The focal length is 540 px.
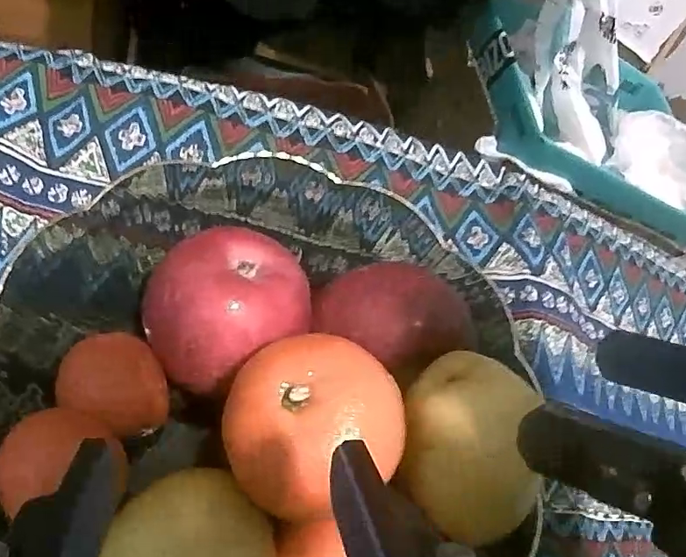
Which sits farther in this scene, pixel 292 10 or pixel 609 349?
pixel 292 10

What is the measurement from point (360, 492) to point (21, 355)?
0.508 feet

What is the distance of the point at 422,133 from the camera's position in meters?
0.65

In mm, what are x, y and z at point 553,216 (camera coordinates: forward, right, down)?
(355, 149, -44)

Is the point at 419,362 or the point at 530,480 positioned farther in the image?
the point at 419,362

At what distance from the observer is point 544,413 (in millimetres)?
124

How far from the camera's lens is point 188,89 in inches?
11.34

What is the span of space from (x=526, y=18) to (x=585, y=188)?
0.757ft

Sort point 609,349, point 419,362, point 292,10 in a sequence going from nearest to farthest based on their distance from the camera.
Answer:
point 609,349
point 419,362
point 292,10

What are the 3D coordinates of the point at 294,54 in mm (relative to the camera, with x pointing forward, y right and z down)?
(755, -60, -334)

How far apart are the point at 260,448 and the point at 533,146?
0.42 metres

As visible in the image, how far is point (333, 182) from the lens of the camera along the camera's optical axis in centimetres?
25.9

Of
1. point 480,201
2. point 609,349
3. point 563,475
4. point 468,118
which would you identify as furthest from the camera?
point 468,118

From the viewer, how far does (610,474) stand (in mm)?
106

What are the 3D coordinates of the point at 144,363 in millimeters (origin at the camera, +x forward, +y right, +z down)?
(191, -74, 32)

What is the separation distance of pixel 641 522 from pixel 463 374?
22.7 centimetres

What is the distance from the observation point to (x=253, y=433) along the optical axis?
161 mm

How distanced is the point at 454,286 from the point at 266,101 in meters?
0.16

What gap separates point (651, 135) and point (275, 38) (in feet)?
1.78

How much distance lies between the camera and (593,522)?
26.4cm

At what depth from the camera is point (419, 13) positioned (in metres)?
0.55

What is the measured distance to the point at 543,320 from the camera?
29.9 cm

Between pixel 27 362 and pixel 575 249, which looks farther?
pixel 575 249
